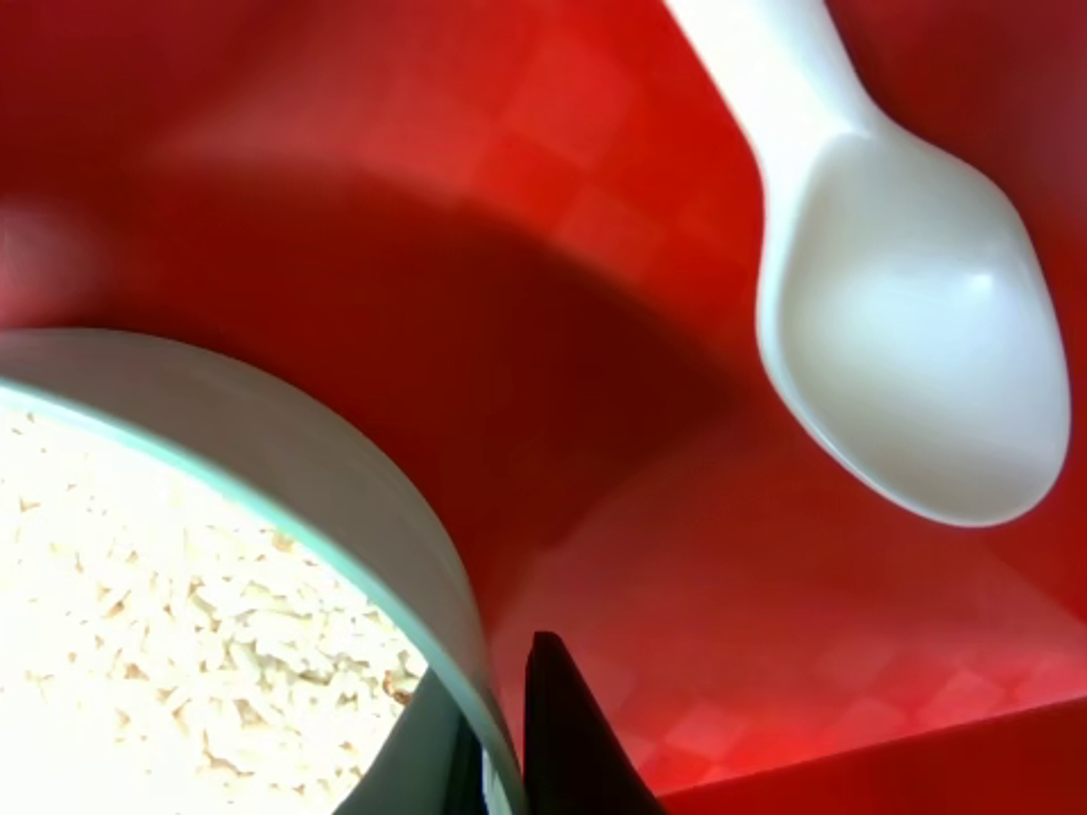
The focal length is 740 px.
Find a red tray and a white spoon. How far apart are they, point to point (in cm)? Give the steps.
Red tray: pixel (408, 195), depth ≈ 8.9 cm
White spoon: pixel (911, 352), depth ≈ 9.2 cm
Difference in the image plane ≈ 6.6 cm
Depth difference = 9.2 − 8.9 = 0.3 cm
Straight-line distance = √(difference in the image plane² + depth difference²) = √(6.6² + 0.3²) = 6.6 cm
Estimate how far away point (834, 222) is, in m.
0.08
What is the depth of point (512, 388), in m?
0.10
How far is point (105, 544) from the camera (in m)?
0.10
